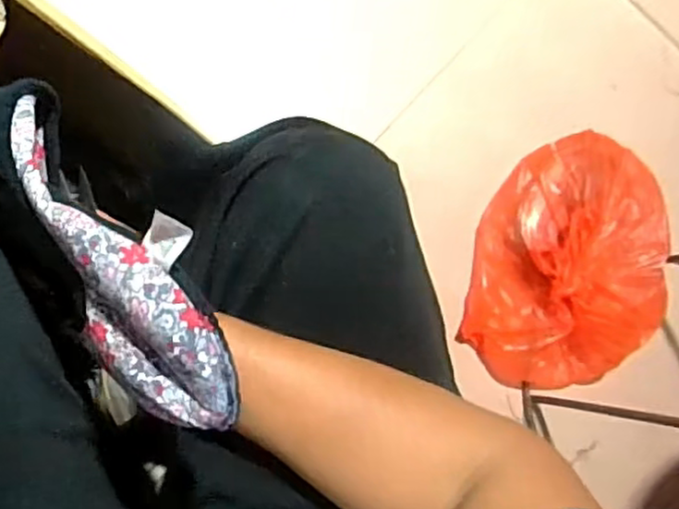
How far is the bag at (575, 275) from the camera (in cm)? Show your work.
Edge pixels: (561, 137), (561, 388)
Physical span ≈ 30.1 cm
Apparent span = 388 − 137 = 251 px
Focal length ≈ 700 px
Depth = focal length × physical span ÷ apparent span = 700 × 30.1 ÷ 251 = 83.9 cm
